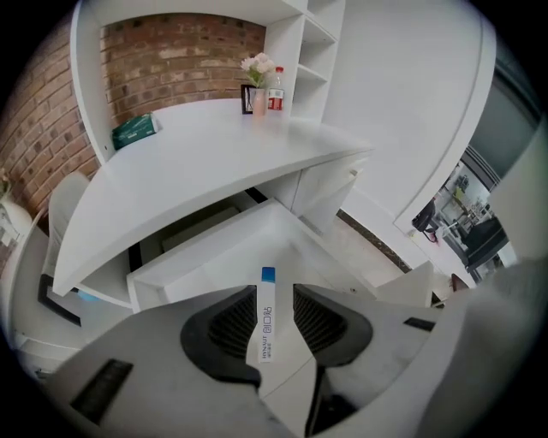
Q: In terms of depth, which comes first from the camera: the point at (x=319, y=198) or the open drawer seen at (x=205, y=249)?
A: The open drawer seen at (x=205, y=249).
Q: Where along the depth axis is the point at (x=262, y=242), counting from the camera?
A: 31.4 centimetres.
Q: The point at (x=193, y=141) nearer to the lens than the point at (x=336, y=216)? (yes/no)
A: Yes.
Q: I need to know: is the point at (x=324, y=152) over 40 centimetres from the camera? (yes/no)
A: No.
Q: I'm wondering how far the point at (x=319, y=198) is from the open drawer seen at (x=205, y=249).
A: 32.4 centimetres.
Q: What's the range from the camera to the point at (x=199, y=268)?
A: 25.1 centimetres.
